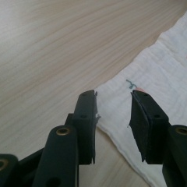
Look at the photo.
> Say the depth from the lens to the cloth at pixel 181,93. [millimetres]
185 mm.
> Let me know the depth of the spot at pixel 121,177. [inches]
5.2 in.
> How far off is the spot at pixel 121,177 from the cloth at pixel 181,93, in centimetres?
11.4 cm.
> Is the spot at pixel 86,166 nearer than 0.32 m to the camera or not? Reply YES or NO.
YES.
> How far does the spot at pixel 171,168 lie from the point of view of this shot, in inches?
2.7 in.
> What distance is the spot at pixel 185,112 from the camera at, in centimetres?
17.3 cm.
